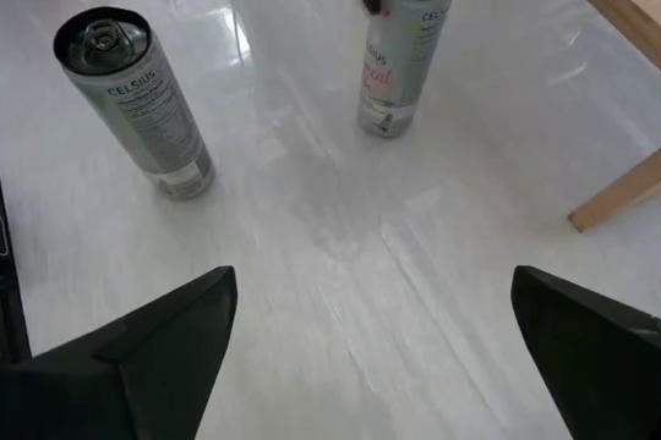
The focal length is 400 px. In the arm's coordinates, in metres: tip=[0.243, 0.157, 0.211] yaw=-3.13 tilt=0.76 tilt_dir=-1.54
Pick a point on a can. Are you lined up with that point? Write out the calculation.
Can: at (110, 55)
Spot straight below the gripper: (360, 352)
Gap right in the image ~ -0.144 m
Gap up in the image ~ 0.149 m
Image right, in the arm's axes = (cos(yaw), sin(yaw)) = (cos(-3.13), sin(-3.13)) = (-1.000, -0.012)
Image up, in the arm's axes = (-sin(yaw), cos(yaw)) = (0.012, -1.000)
Move = gap right * image right + gap up * image up = -0.144 * (-1.000, -0.012) + 0.149 * (0.012, -1.000) = (0.146, -0.147) m
Target = tip + move = (0.243, 0.157) + (0.146, -0.147) = (0.389, 0.010) m
Distance to move = sqrt(0.146**2 + (-0.147)**2) = 0.207 m
Lined up (within 0.02 m)? 0.207 >= 0.02, so no
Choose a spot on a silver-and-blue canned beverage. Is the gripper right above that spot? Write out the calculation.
Silver-and-blue canned beverage: at (404, 31)
Spot straight below the gripper: (360, 352)
Gap right in the image ~ 0.032 m
Gap up in the image ~ 0.207 m
Image right, in the arm's axes = (cos(yaw), sin(yaw)) = (cos(-3.13), sin(-3.13)) = (-1.000, -0.012)
Image up, in the arm's axes = (-sin(yaw), cos(yaw)) = (0.012, -1.000)
Move = gap right * image right + gap up * image up = 0.032 * (-1.000, -0.012) + 0.207 * (0.012, -1.000) = (-0.030, -0.207) m
Target = tip + move = (0.243, 0.157) + (-0.030, -0.207) = (0.213, -0.050) m
Distance to move = sqrt((-0.030)**2 + (-0.207)**2) = 0.209 m
Lined up (within 0.02 m)? 0.209 >= 0.02, so no
